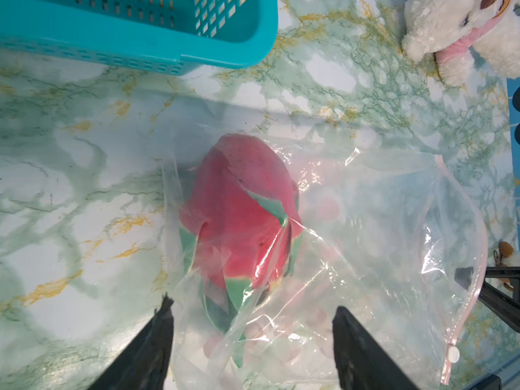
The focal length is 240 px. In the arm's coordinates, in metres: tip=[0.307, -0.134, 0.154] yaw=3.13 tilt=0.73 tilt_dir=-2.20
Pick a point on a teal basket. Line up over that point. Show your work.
Teal basket: at (82, 32)
Spot straight below the gripper: (179, 258)
Offset right in the image ~ -0.067 m
Offset up in the image ~ 0.116 m
Image right, in the arm's axes = (cos(yaw), sin(yaw)) = (cos(3.13), sin(3.13)) = (-1.000, 0.012)
Image up, in the arm's axes = (-sin(yaw), cos(yaw)) = (-0.012, -1.000)
Move = offset right * image right + offset up * image up = -0.067 * (-1.000, 0.012) + 0.116 * (-0.012, -1.000) = (0.066, -0.117) m
New position = tip + move = (0.307, -0.134) + (0.066, -0.117) = (0.373, -0.251) m
Distance to move = sqrt(0.066**2 + (-0.117)**2) = 0.134 m
Lined up to begin with (within 0.02 m)? 0.134 >= 0.02, so no
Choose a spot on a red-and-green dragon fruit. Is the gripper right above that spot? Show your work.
Red-and-green dragon fruit: at (240, 212)
Spot straight below the gripper: (179, 258)
Offset right in the image ~ 0.025 m
Offset up in the image ~ 0.040 m
Image right, in the arm's axes = (cos(yaw), sin(yaw)) = (cos(3.13), sin(3.13)) = (-1.000, 0.012)
Image up, in the arm's axes = (-sin(yaw), cos(yaw)) = (-0.012, -1.000)
Move = offset right * image right + offset up * image up = 0.025 * (-1.000, 0.012) + 0.040 * (-0.012, -1.000) = (-0.025, -0.040) m
New position = tip + move = (0.307, -0.134) + (-0.025, -0.040) = (0.282, -0.174) m
Distance to move = sqrt((-0.025)**2 + (-0.040)**2) = 0.047 m
Lined up (within 0.02 m)? 0.047 >= 0.02, so no
